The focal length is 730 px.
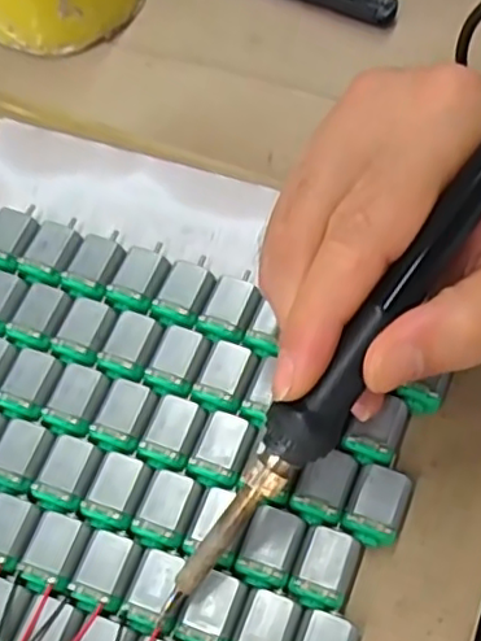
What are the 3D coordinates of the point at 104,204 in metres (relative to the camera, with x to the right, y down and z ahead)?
(-0.058, -0.048, 0.329)

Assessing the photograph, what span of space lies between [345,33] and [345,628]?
0.272m

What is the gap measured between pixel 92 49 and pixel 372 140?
20.3 cm

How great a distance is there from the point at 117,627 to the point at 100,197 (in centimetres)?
18.4

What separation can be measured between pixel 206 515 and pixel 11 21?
249mm

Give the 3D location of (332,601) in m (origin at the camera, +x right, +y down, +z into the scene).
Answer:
(0.030, 0.092, 0.228)

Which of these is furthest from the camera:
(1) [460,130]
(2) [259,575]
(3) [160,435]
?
(3) [160,435]

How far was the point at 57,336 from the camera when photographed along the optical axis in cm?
28.2

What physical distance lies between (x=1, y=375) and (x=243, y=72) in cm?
18.1

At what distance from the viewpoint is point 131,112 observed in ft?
1.141

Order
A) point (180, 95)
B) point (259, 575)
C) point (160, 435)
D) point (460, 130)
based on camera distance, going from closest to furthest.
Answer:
point (460, 130), point (259, 575), point (160, 435), point (180, 95)

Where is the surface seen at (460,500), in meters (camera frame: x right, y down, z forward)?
(0.080, 0.065, 0.255)

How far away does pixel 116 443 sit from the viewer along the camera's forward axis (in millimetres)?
260

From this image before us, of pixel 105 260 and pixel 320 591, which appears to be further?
pixel 105 260

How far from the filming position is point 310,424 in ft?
0.688

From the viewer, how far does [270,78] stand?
1.165 feet

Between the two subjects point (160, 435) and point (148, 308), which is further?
point (148, 308)

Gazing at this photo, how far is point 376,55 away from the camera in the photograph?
0.361 m

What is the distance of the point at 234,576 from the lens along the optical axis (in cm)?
23.5

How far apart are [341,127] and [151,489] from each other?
0.133 m

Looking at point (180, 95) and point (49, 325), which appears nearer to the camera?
point (49, 325)

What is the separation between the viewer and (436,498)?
0.256 m

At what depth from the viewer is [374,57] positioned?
35.9cm
